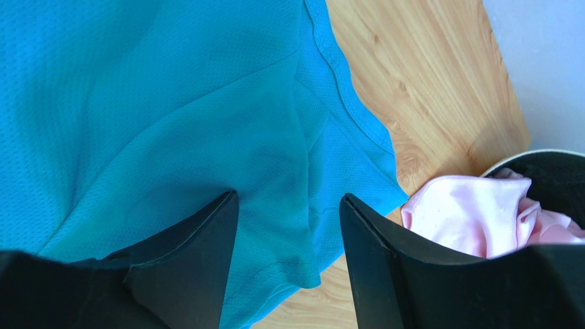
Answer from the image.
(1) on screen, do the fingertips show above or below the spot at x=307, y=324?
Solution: Above.
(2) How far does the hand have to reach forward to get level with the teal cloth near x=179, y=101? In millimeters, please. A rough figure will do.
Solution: 19mm.
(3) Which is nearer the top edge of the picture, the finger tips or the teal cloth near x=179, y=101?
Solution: The teal cloth near x=179, y=101.
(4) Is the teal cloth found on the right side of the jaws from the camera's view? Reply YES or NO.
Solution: NO.
